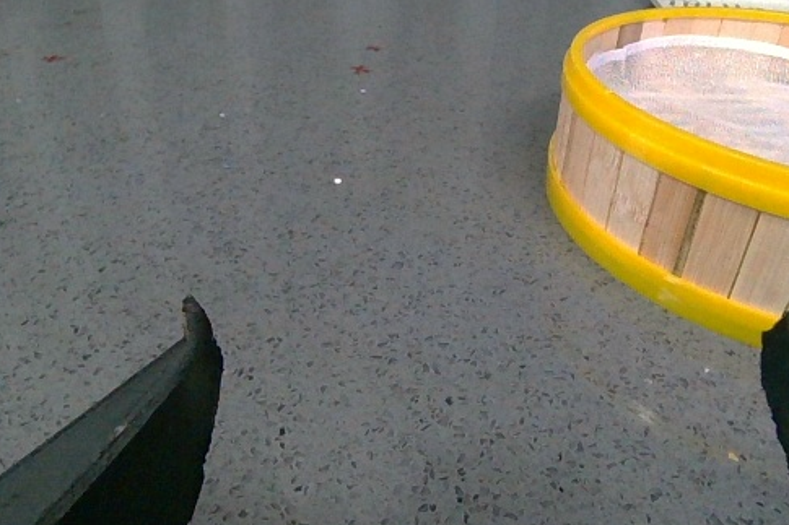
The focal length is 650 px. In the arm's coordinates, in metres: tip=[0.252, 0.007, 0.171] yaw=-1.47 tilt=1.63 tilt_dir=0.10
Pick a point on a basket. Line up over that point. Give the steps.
Basket: at (732, 236)
Spot straight below the gripper: below the image
Offset right in the image ≈ 0.097 m
Offset up in the image ≈ 0.112 m
Image right, in the arm's axes = (cos(yaw), sin(yaw)) = (cos(-1.47), sin(-1.47)) = (0.101, -0.995)
Image up, in the arm's axes = (-sin(yaw), cos(yaw)) = (0.995, 0.101)
Move = offset right · image right + offset up · image up = 0.097 · (0.101, -0.995) + 0.112 · (0.995, 0.101) = (0.121, -0.085) m
Goal = tip + move = (0.252, 0.007) + (0.121, -0.085) = (0.373, -0.078) m
Distance to move = √(0.121² + (-0.085)²) = 0.148 m
Already lined up (within 0.02 m)? 0.148 ≥ 0.02, so no
